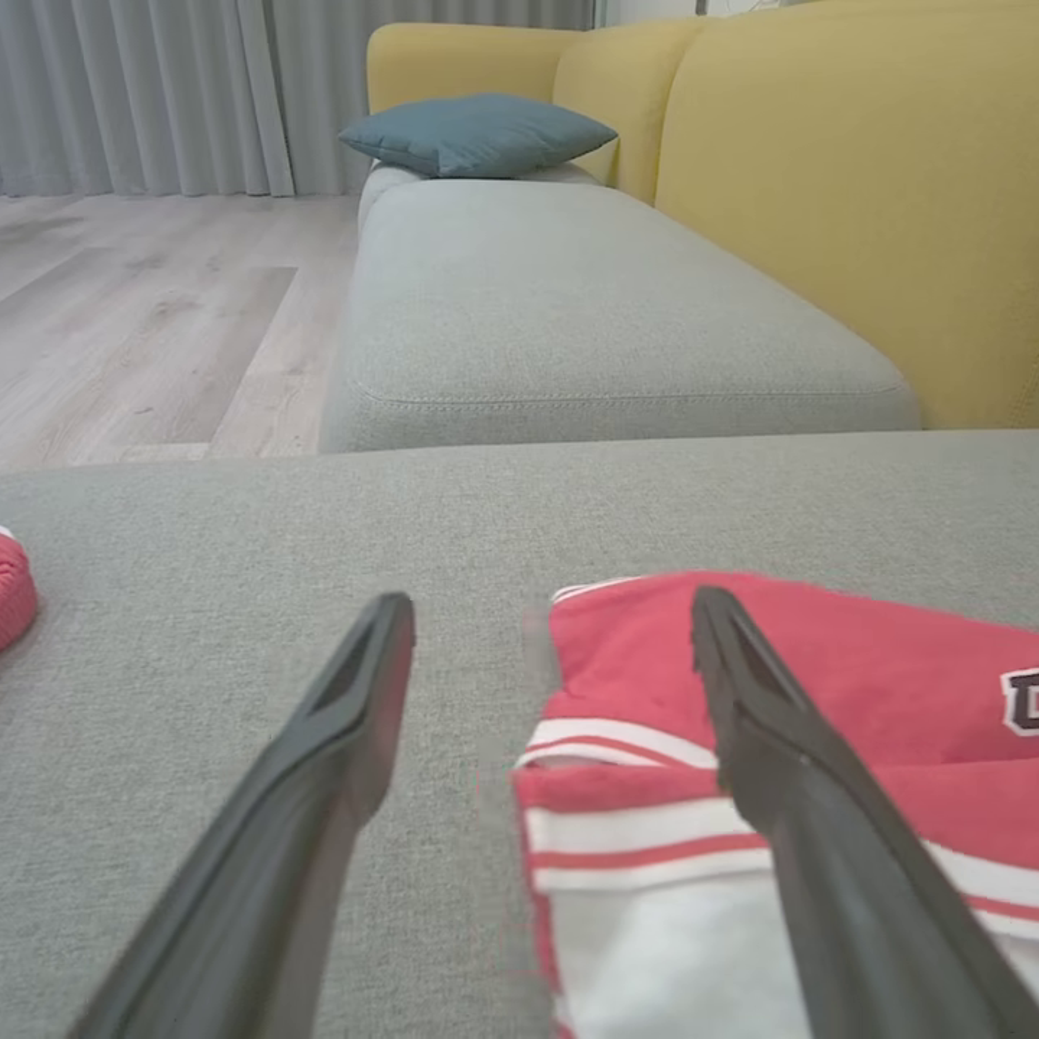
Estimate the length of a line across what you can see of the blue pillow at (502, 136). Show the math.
Actual size ~ 65.5 cm
Opposite edges: (341, 136), (615, 136)
Size in the image = 615 - 341 = 274 px
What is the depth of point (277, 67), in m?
3.038
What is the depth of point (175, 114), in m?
3.032
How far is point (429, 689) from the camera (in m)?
0.250
